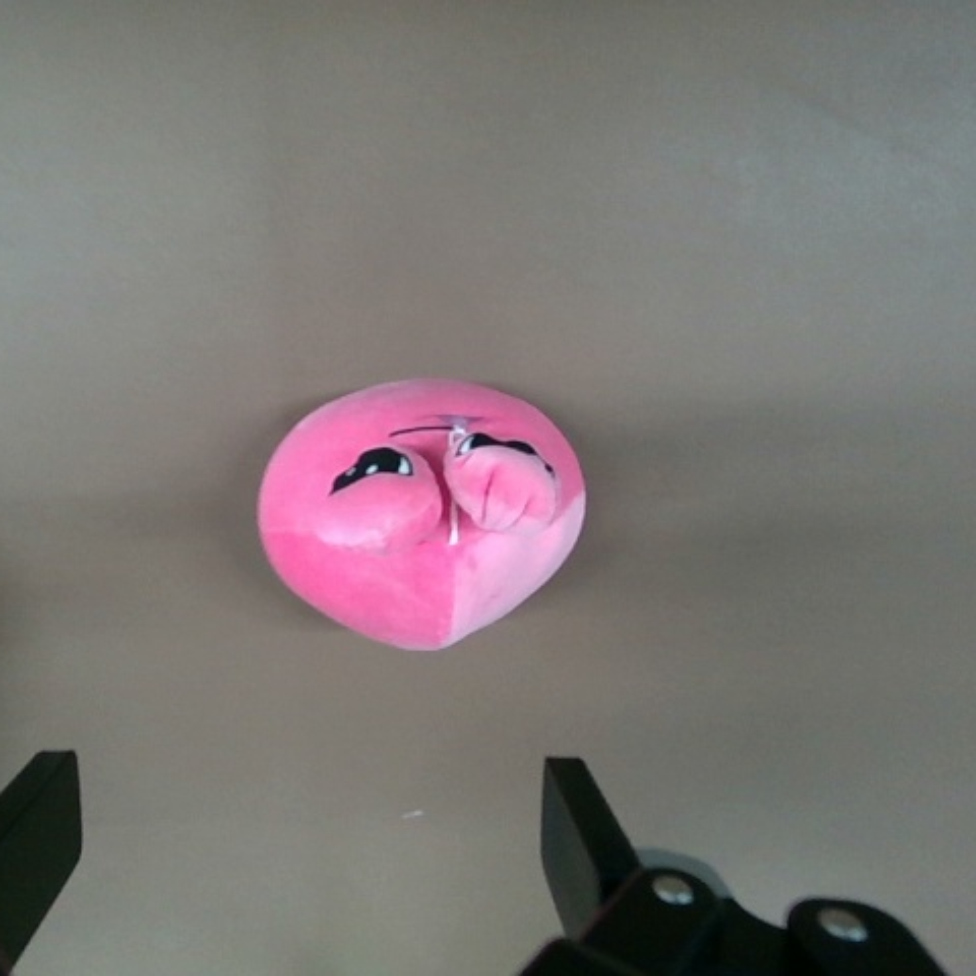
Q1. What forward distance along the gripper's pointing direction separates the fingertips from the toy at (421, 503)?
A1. 18.2 cm

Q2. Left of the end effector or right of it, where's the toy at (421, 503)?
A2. right

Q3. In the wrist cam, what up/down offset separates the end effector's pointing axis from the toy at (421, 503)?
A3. up: 3.4 cm

